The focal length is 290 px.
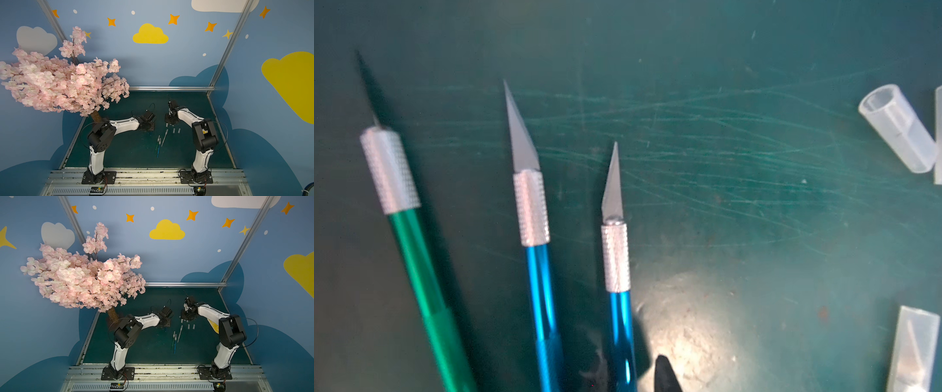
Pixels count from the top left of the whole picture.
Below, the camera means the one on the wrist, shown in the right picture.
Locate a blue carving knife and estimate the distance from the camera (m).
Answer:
[617, 260], 0.091 m

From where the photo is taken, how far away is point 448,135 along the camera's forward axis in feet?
0.268

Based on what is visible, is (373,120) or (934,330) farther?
(934,330)

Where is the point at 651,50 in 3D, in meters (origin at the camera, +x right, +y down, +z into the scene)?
(0.008, -0.044, 0.092)

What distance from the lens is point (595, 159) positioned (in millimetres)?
91

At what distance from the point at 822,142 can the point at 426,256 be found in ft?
0.447

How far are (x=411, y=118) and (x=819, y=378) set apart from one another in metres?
0.165

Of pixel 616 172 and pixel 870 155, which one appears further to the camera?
pixel 870 155

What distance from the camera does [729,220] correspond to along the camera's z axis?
102 mm

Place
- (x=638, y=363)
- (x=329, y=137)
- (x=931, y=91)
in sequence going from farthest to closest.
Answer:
(x=931, y=91) > (x=638, y=363) > (x=329, y=137)

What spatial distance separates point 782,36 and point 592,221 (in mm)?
91

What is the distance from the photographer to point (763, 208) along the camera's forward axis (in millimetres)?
104

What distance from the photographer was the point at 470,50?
0.082 metres

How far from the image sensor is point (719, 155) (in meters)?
0.099

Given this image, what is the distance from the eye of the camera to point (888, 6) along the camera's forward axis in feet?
0.363

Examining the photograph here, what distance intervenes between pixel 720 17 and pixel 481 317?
11.7 centimetres

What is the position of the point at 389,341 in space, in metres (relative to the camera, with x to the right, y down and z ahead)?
(-0.067, 0.038, 0.081)

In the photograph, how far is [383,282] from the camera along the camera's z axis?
80 millimetres
